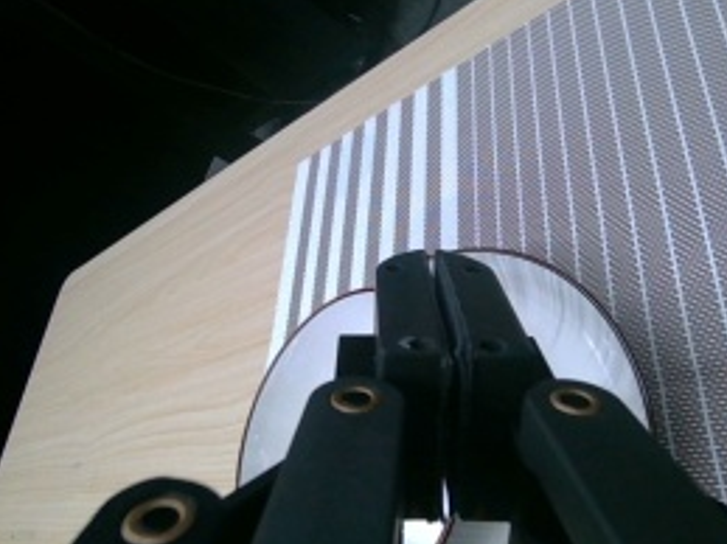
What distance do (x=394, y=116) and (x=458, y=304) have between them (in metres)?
0.332

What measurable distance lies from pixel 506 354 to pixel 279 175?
42.8 centimetres

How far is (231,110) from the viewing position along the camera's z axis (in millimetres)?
1712

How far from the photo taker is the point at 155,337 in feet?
1.746

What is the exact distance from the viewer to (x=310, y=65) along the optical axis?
1.680 m

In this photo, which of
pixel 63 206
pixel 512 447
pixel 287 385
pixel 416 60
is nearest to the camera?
pixel 512 447

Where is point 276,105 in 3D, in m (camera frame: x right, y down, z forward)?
(-0.248, -0.478, 1.731)

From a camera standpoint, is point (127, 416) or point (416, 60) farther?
point (127, 416)

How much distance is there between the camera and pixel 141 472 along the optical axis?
0.458 meters

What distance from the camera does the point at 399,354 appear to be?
80 mm

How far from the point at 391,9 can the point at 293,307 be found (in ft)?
5.220

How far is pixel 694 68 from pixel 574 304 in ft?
0.399

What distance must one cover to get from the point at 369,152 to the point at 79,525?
380 millimetres

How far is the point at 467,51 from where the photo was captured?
0.375 metres

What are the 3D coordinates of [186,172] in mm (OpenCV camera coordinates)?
(-519, -293, 1786)

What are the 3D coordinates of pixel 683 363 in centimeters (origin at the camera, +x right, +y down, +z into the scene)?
(11.3, 3.2, 21.4)

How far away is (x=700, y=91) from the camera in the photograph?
0.819 ft

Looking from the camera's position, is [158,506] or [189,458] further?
[189,458]

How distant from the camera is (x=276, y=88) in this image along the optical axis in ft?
5.562

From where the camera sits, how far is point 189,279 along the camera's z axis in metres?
0.531

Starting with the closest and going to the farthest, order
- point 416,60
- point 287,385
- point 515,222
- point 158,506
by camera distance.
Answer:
point 158,506, point 287,385, point 515,222, point 416,60

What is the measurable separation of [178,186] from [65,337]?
110.7 centimetres
